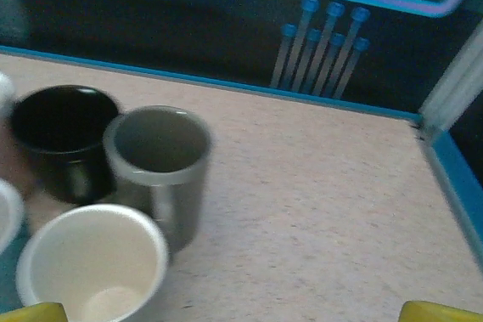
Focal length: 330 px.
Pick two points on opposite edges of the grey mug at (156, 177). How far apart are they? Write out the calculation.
Real size ≈ 7.0 cm
Edge pixels: (112, 170), (203, 186)
Apparent size = √((203 - 112)² + (186 - 170)²) = 92 px
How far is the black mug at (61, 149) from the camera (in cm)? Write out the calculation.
Real size ≈ 10.0 cm
Edge pixels: (59, 198), (66, 85)
Apparent size = √((66 - 59)² + (198 - 85)²) = 113 px
Distance from the camera = focal length · real size / apparent size = 330 · 10.0 / 113 = 29.2 cm
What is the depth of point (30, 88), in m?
0.446
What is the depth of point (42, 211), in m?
0.327
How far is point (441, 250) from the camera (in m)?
0.371
